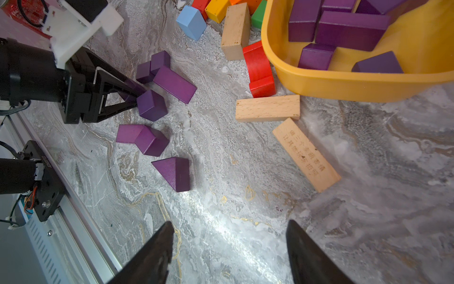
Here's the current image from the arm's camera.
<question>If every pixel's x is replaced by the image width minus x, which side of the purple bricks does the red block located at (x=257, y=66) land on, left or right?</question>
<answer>left</answer>
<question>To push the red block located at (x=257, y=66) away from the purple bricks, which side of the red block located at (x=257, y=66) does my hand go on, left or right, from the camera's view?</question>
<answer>left</answer>
